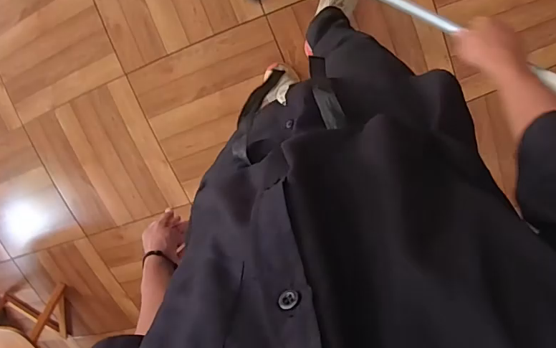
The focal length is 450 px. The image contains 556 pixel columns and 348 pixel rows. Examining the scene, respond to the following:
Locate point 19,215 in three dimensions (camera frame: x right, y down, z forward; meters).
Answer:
(-1.128, 0.225, 1.697)

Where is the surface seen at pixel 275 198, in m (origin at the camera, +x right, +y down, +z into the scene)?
(-0.001, 0.015, 0.277)

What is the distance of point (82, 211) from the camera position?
1.635 m

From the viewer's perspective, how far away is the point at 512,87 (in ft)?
1.484

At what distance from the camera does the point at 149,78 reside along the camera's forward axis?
1.385 meters

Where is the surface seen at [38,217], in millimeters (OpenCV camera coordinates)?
(-1020, 219, 1688)

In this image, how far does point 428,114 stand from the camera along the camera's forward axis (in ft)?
1.597

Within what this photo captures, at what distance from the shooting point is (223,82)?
137.9 centimetres

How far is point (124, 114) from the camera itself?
1.461 m

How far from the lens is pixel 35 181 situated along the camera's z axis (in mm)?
1616

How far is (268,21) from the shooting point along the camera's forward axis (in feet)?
4.279

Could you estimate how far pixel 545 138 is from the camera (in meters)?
0.324
